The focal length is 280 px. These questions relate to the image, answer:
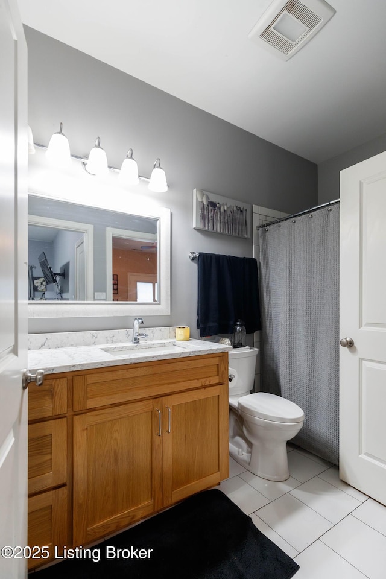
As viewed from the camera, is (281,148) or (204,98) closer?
(204,98)

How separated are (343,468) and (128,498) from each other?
1273 mm

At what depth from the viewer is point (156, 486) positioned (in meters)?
1.34

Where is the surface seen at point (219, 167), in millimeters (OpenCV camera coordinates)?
(210, -979, 2262)

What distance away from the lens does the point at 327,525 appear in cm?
137

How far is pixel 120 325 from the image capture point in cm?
178

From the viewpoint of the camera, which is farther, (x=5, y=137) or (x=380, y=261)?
(x=380, y=261)

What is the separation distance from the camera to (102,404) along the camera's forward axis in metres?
1.21

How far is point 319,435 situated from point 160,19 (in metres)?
2.66

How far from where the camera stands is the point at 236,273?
2.26m

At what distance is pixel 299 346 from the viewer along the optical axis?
207cm

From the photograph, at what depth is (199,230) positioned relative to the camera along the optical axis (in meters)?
2.14

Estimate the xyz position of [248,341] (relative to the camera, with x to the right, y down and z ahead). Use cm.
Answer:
(47, 44, 239)

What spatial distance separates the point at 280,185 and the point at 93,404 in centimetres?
241

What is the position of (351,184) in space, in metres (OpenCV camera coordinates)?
(0.95, -0.63, 1.70)

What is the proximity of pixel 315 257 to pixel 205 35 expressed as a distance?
150 cm

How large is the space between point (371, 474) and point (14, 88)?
2271mm

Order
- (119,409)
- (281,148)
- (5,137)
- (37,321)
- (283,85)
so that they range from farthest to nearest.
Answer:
(281,148) → (283,85) → (37,321) → (119,409) → (5,137)

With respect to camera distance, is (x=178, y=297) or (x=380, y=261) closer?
(x=380, y=261)

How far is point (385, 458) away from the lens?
1509 millimetres

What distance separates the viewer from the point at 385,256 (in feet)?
5.02

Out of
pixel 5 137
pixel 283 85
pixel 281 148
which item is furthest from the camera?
pixel 281 148

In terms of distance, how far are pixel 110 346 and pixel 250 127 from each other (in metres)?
2.08
